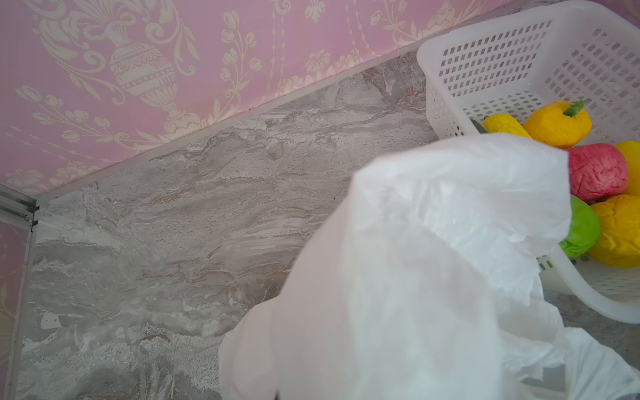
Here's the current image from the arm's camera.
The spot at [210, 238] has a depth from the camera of 36 centimeters.
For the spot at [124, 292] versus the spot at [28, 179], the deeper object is the spot at [28, 179].
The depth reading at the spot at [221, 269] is 34 centimeters.
